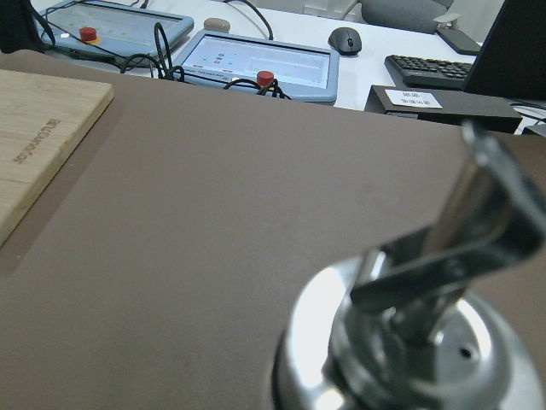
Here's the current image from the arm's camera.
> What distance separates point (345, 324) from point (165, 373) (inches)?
Going straight from point (345, 324) to point (165, 373) covers 5.1 inches.
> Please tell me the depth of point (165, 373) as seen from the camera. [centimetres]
Point (165, 373) is at a depth of 23.0 centimetres.
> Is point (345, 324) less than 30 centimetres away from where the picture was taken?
Yes
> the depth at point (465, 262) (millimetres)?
Looking through the camera, point (465, 262) is about 120 millimetres away.
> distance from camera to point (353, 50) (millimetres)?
Along the camera's viewing axis, point (353, 50) is 883 millimetres out.
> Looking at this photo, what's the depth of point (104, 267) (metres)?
Point (104, 267) sits 0.279 metres from the camera.
